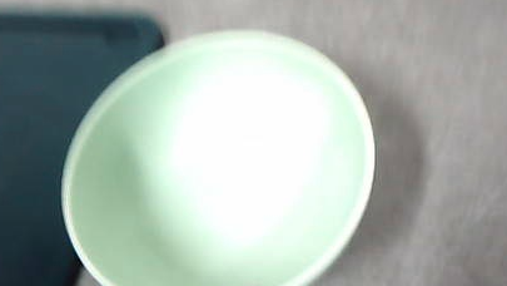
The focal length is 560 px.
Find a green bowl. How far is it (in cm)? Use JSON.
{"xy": [218, 168], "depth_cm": 30.4}
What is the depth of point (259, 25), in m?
0.341
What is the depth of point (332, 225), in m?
0.248
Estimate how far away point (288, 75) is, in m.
0.270
